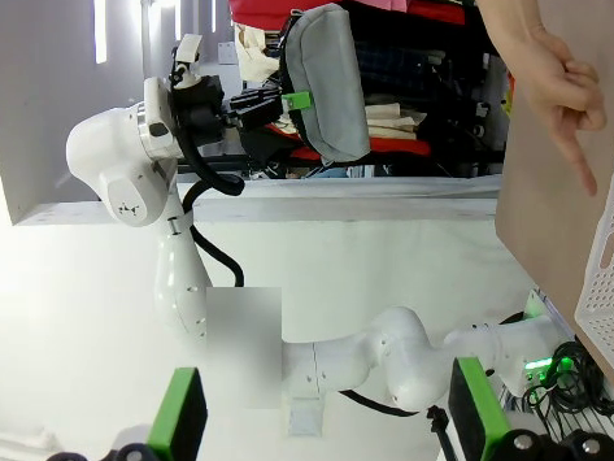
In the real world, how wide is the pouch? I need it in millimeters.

87 millimetres.

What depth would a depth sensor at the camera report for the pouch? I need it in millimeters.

590 millimetres.

